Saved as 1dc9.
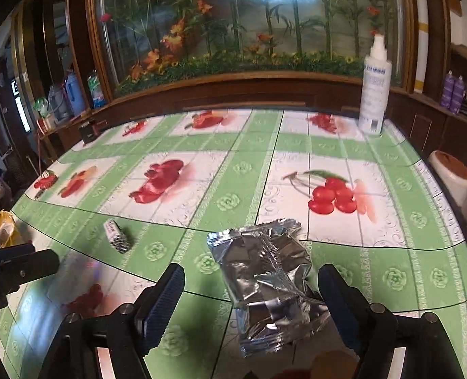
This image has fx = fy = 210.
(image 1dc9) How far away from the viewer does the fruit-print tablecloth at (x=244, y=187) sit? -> The fruit-print tablecloth at (x=244, y=187) sits about 21.6 centimeters away.
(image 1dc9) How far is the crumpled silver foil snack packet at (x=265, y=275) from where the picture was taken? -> About 11.1 centimeters.
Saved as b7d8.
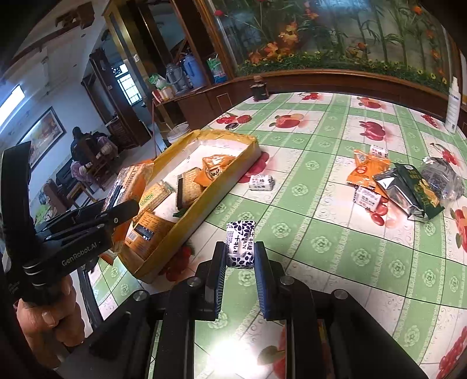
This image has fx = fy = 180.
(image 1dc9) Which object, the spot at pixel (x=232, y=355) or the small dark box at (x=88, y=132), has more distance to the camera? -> That's the small dark box at (x=88, y=132).
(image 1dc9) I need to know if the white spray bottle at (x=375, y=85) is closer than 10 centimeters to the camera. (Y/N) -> N
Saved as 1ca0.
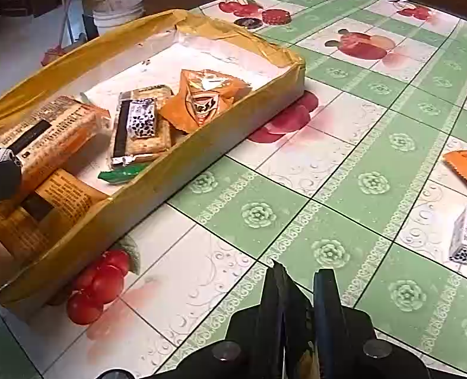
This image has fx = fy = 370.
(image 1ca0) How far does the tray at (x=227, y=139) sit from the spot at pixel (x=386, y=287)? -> Approximately 14.6 centimeters.
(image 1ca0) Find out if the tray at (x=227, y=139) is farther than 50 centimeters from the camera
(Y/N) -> N
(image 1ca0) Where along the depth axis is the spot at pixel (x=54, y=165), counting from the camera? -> It's roughly 23.7 centimeters from the lens.
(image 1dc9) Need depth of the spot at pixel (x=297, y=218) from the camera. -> Approximately 17.4 centimeters.
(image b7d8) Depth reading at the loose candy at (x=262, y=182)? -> I'd estimate 25.3 centimeters.
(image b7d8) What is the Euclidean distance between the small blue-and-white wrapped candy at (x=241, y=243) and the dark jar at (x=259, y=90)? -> Around 59.3 centimeters.
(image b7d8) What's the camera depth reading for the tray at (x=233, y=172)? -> I'd estimate 27.3 centimeters.
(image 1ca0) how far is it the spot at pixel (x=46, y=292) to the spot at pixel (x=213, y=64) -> That's roughly 26.7 centimeters.
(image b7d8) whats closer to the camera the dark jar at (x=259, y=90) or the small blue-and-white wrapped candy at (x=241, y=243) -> Pretty sure it's the small blue-and-white wrapped candy.
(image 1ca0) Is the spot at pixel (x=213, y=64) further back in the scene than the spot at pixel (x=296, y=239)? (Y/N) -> Y
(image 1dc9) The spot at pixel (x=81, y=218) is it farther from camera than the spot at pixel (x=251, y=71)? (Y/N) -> N
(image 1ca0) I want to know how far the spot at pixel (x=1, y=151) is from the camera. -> Its depth is about 16.5 centimeters.
